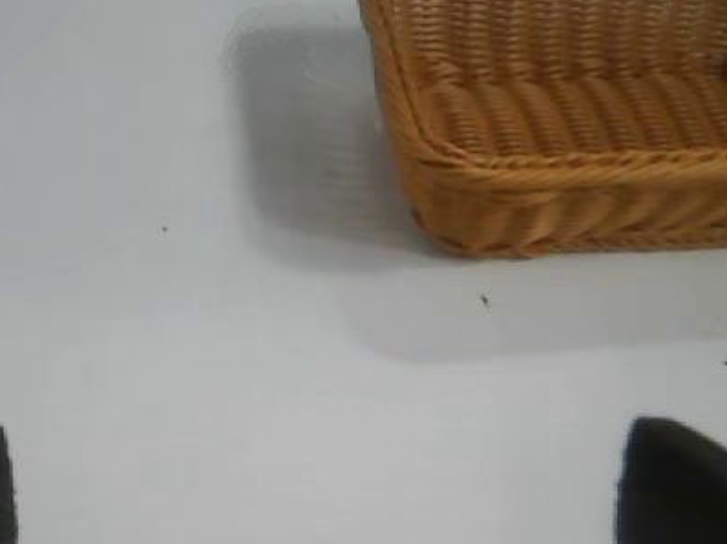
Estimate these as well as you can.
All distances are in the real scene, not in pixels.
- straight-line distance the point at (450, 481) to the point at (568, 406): 3 inches.
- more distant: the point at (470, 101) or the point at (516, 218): The point at (470, 101).
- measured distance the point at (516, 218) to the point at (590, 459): 4 inches.
